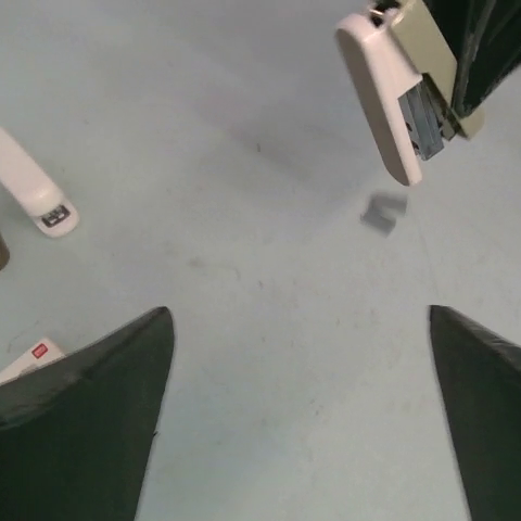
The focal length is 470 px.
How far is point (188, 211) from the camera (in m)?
0.38
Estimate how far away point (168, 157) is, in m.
0.40
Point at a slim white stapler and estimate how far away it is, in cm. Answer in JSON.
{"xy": [23, 179], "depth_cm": 33.0}
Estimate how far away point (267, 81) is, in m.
0.45
